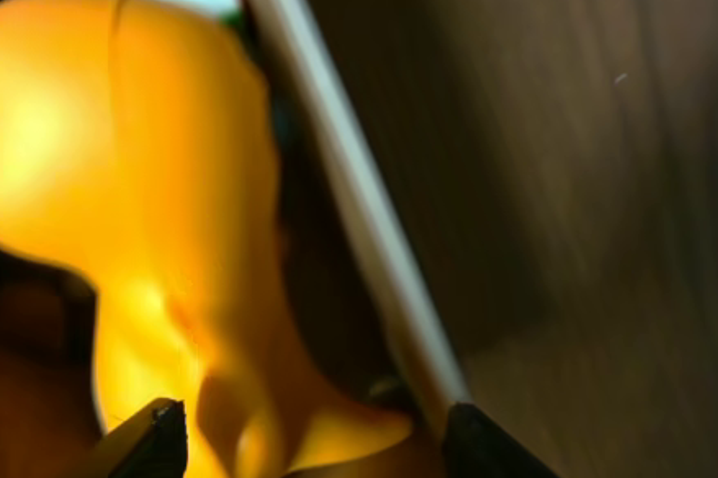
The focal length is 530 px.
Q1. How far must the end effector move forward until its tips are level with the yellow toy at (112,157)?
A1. 2.7 cm

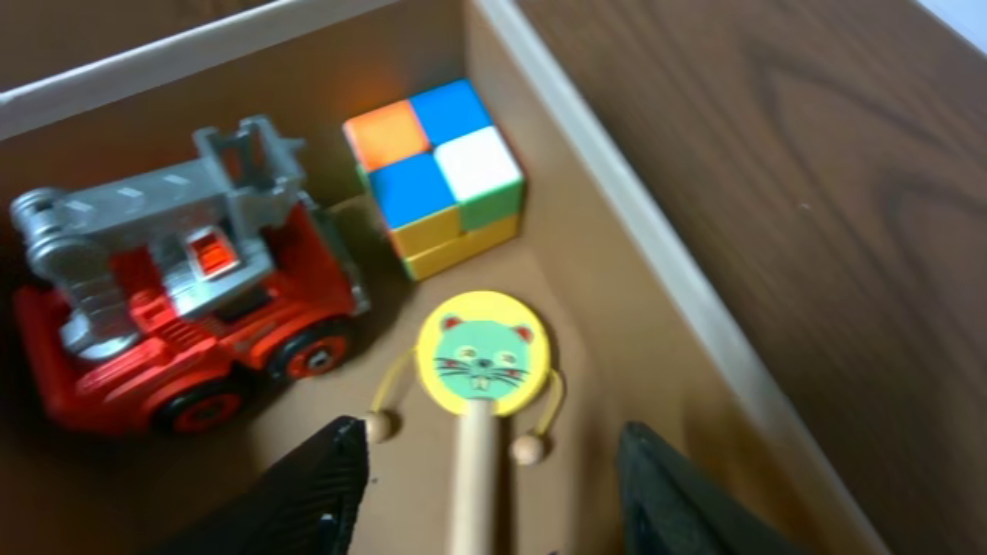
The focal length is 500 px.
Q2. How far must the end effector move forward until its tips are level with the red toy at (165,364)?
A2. 4.4 cm

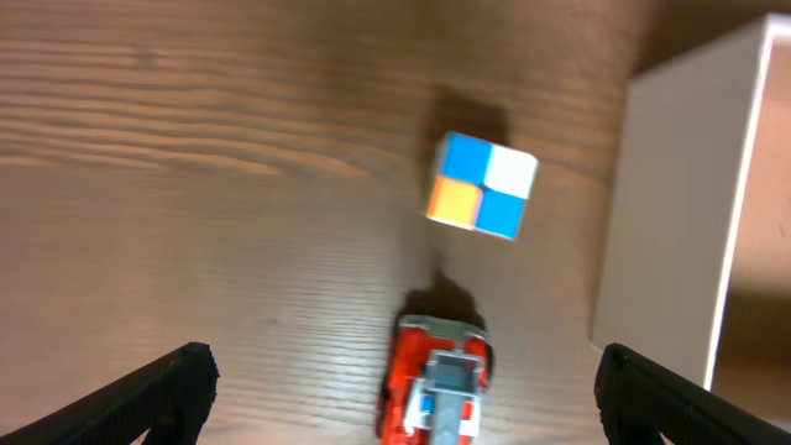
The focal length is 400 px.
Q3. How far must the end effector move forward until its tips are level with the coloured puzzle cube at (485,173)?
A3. 14.5 cm

